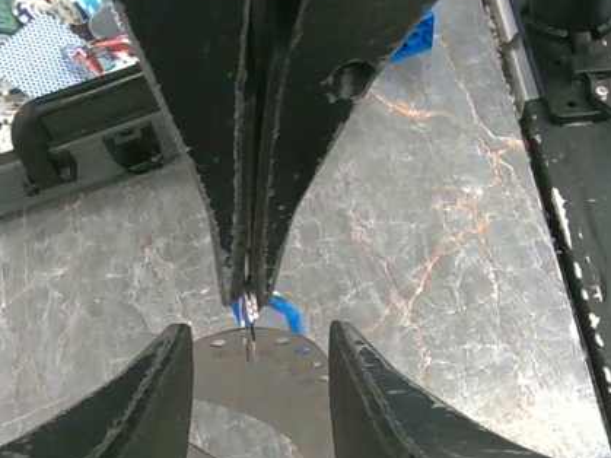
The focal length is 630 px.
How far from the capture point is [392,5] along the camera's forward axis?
9.0cm

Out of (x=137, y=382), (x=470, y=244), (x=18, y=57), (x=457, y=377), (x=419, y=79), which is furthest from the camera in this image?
(x=419, y=79)

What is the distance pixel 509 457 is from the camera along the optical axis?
0.247 feet

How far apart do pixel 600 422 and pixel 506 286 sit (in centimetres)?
9.2

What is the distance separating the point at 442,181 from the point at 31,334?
29.7 centimetres

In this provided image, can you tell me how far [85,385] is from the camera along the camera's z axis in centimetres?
38.6

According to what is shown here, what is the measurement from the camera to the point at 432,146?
45.7cm

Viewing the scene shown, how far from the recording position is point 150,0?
8.3 centimetres

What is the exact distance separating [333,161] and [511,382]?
19.3 cm

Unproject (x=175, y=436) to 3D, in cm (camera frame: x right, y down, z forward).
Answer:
(-2.4, 3.8, 11.3)

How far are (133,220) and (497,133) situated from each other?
26.6 cm

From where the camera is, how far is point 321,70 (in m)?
0.102

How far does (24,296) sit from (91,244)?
0.191 ft

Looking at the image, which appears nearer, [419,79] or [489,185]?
[489,185]

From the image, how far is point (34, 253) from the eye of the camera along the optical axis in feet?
1.452

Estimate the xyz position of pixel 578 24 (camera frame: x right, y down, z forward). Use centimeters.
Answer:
(19.4, -14.6, 47.0)

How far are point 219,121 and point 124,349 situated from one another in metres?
0.318

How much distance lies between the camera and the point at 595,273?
0.394 m

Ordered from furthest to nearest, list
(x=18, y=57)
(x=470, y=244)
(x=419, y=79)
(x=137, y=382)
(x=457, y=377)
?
(x=419, y=79) → (x=18, y=57) → (x=470, y=244) → (x=457, y=377) → (x=137, y=382)

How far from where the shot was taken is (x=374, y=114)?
47.8cm

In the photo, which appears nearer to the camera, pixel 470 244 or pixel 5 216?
pixel 470 244

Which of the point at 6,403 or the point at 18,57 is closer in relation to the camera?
the point at 6,403

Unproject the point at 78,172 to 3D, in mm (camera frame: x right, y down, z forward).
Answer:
(-157, -39, 428)
